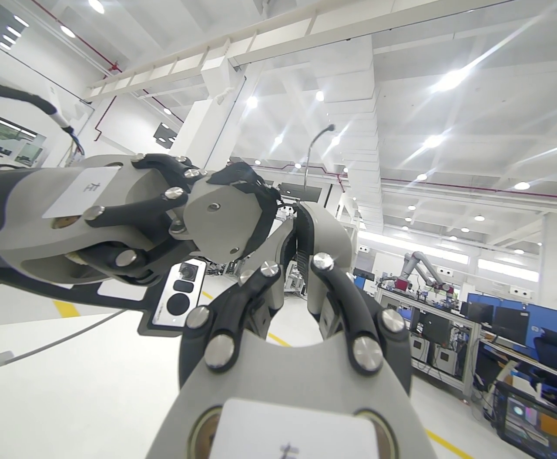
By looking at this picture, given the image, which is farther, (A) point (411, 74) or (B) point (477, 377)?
(A) point (411, 74)

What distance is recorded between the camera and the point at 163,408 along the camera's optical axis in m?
0.309

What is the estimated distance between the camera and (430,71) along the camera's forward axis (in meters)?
2.506

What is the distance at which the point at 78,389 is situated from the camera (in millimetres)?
284

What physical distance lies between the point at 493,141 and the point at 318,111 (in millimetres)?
3017

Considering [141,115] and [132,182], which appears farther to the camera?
[141,115]

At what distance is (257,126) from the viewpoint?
4901mm

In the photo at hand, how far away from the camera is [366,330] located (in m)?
0.062

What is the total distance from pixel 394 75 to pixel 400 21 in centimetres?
130.2

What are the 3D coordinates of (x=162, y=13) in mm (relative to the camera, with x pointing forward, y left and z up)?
(3410, 2347, 3550)

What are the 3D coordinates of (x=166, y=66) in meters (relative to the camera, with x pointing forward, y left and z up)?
(3.529, 2.341, 2.704)

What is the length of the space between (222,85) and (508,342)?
4.067m

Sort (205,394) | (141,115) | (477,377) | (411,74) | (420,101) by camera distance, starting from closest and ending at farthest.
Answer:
(205,394), (477,377), (411,74), (420,101), (141,115)

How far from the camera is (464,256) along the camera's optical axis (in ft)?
17.543

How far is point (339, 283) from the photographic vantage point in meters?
0.080

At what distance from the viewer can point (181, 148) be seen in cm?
215.9

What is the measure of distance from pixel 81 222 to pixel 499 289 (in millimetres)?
7216
